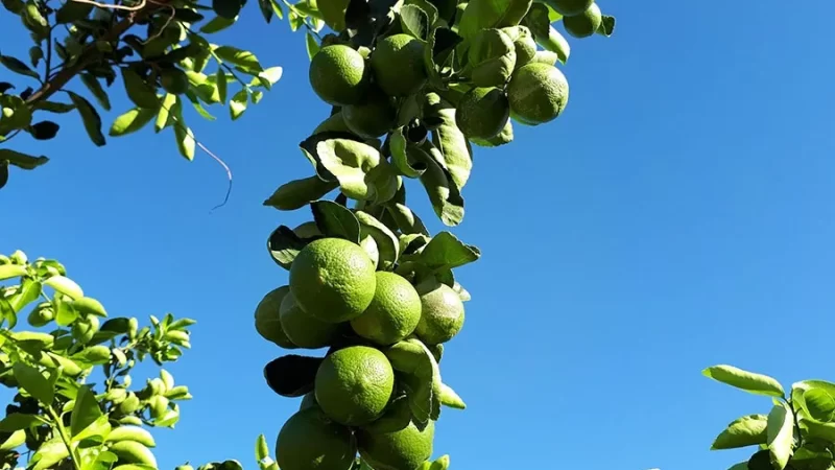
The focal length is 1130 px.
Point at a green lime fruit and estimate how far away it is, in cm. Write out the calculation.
Position in the image: (333, 279)
Opposite edges: (294, 259), (371, 300)
Size in the image = √((371 - 294)² + (300 - 259)²) = 87 px
True size ≈ 5.5 cm
Depth = focal length · true size / size in the image = 1130 · 5.5 / 87 = 71.4 cm
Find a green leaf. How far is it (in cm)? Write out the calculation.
Position in the image: (452, 145)
Opposite edges: (438, 96), (462, 188)
Size in the image = √((462 - 438)² + (188 - 96)²) = 95 px
True size ≈ 7.1 cm
Depth = focal length · true size / size in the image = 1130 · 7.1 / 95 = 84.5 cm
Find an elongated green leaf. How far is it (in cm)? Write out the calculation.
Position in the image: (442, 188)
Opposite edges: (424, 143), (455, 225)
Size in the image = √((455 - 424)² + (225 - 143)²) = 88 px
True size ≈ 6.3 cm
Depth = focal length · true size / size in the image = 1130 · 6.3 / 88 = 80.9 cm
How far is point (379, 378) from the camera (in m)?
0.73
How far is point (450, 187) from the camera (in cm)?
82.6
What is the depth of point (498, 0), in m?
0.82
